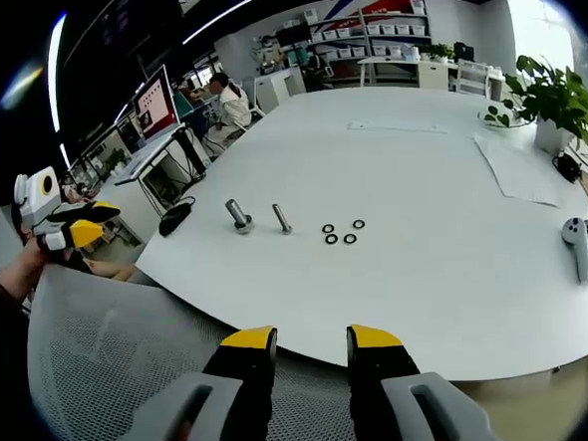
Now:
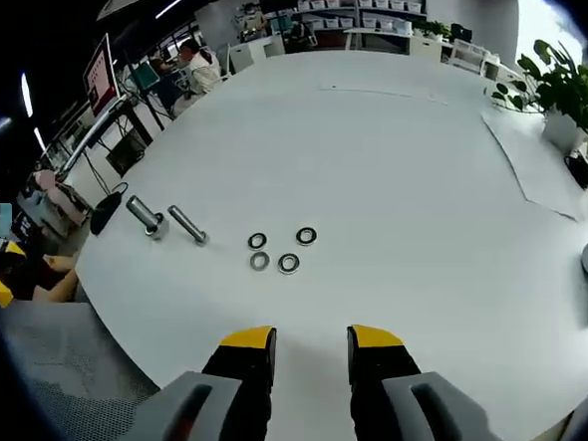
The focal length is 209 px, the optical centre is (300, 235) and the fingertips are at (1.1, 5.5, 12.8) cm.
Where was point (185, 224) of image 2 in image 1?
[281, 218]
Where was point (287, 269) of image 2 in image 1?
[350, 242]
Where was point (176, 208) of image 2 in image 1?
[277, 206]
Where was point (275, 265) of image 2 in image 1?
[342, 240]
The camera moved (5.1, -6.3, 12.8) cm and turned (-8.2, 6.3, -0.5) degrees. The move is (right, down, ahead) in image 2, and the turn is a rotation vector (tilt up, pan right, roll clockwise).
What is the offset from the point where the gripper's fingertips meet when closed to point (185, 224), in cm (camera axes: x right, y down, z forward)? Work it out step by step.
Match in image 1: (281, 218)
Lens distortion: too large to triangulate
Depth by eye ≈ 19.2 cm
Right of the camera ≈ -11.9 cm
Down from the camera ≈ -1.1 cm
Offset = (right, down, depth) - fingertips = (-11.9, -1.1, 19.2) - (1.1, 5.5, 12.8) = (-13.0, -6.6, 6.4) cm
Is that point where the fingertips would close? no
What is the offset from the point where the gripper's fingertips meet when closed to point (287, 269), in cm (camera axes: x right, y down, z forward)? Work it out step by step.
Match in image 1: (350, 242)
Lens distortion: small
Corrected for the turn = (350, 242) rotated by (8.2, -6.3, 0.5) degrees = (326, 212)
Disparity in y = 212 - 269 = -57 px
Pixels from centre = 212 - 235 = -23 px
Depth = (focal length * move down - pixels from centre * move ahead) / disparity = (209 * (-6.3) - (-23) * 12.8) / (-57) = (-1316.7 - (-294.4)) / (-57) = -1022.3 / (-57) = 17.9 cm
Right of the camera = (x - centre x) * depth / focal length = (287 - 300) * 17.9 / 209 = -1.1 cm
Down from the camera = (y - centre y) * depth / focal length = (269 - 235) * 17.9 / 209 = 2.9 cm
Offset = (right, down, depth) - fingertips = (-1.1, 2.9, 17.9) - (1.1, 5.5, 12.8) = (-2.2, -2.6, 5.1) cm
Is that point where the fingertips would close? no
